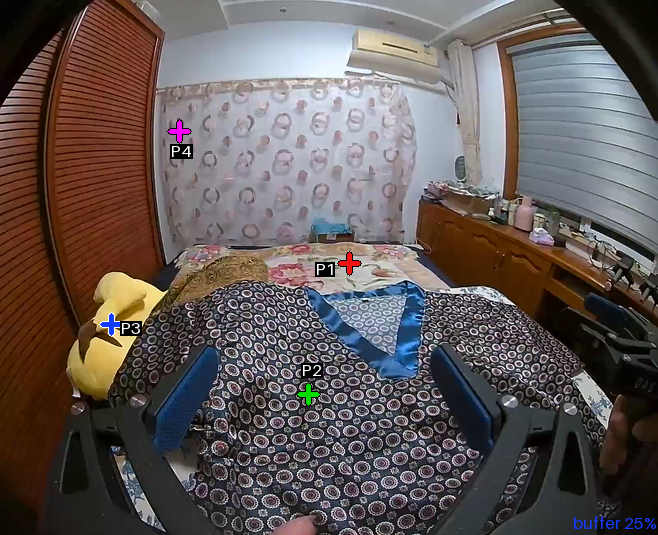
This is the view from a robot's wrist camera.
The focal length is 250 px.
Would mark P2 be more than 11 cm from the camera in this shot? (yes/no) Yes
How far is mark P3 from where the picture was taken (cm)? 42.9
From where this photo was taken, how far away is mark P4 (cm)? 170.4
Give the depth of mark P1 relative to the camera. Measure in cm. 134.1
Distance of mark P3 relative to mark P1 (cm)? 112.4
